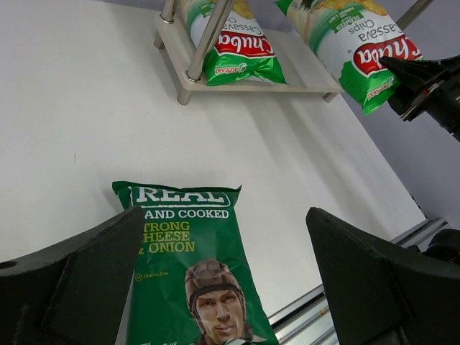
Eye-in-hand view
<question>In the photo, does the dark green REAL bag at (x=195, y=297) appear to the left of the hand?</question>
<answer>Yep.</answer>
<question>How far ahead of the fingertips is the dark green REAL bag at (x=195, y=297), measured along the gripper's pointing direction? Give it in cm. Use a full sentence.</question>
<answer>To be level with the dark green REAL bag at (x=195, y=297), the gripper must still advance 1.8 cm.</answer>
